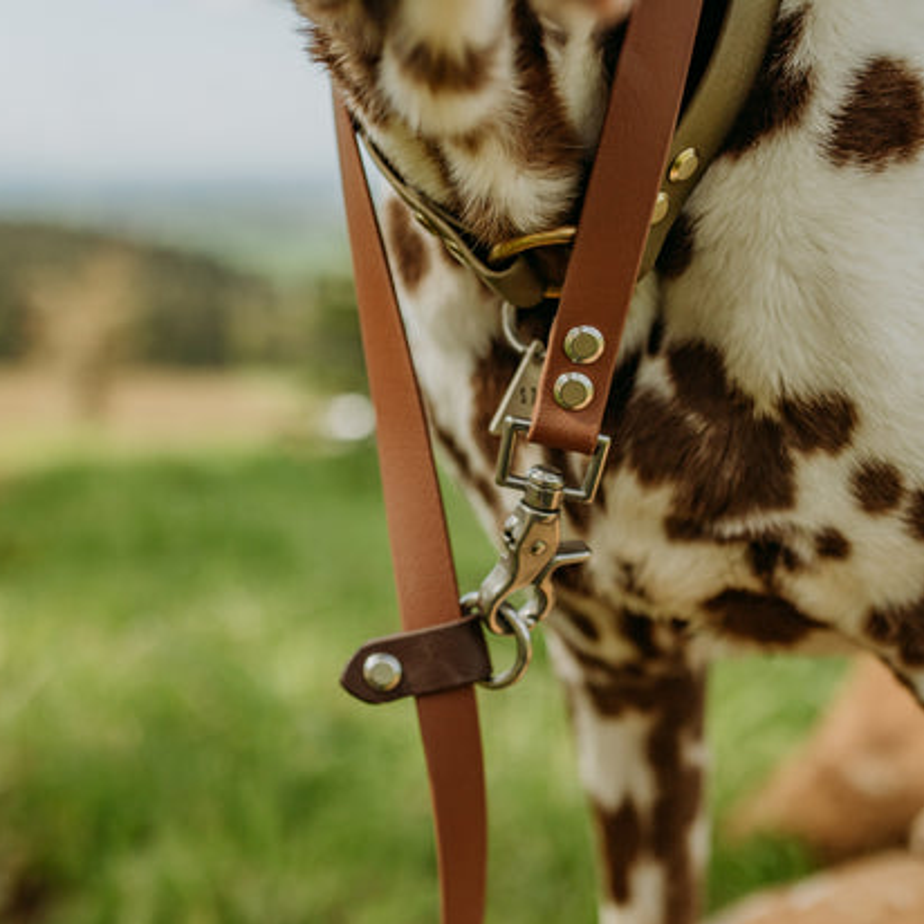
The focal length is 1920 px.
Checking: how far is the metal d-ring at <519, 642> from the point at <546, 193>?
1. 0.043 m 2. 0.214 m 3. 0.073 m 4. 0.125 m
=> 4. 0.125 m
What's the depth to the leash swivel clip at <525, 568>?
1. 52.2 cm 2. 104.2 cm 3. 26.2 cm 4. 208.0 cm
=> 1. 52.2 cm
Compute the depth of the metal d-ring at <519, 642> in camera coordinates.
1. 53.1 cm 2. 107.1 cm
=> 1. 53.1 cm
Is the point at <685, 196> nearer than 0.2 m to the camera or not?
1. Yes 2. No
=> 2. No
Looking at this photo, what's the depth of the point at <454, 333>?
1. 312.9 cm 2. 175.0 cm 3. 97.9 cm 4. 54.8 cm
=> 4. 54.8 cm
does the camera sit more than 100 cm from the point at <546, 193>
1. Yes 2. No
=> 2. No
